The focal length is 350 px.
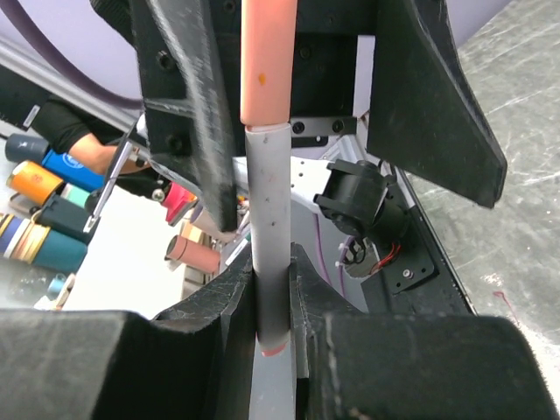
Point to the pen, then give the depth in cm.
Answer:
(269,192), 9.5 cm

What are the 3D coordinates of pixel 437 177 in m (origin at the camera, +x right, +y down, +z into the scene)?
(0.050, -0.010, 0.114)

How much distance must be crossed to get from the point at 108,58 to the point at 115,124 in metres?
0.134

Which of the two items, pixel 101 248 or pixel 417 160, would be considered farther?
pixel 101 248

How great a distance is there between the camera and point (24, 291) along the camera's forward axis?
6.952 ft

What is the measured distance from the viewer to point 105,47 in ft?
2.102

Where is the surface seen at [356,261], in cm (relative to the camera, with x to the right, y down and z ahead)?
(11.1, 8.4, 54.5)

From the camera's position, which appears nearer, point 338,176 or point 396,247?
point 338,176

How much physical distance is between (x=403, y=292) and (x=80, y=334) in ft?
1.553

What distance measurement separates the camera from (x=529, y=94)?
447mm

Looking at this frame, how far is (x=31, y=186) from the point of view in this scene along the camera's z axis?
7.111 feet

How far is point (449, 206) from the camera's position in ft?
1.532

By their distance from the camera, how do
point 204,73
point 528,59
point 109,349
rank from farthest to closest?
point 528,59
point 204,73
point 109,349

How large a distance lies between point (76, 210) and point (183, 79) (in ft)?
8.346

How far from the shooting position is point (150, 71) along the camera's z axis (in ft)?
0.417

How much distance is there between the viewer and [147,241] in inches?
99.32

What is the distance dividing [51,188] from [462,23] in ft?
8.067

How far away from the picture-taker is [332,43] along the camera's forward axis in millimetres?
155
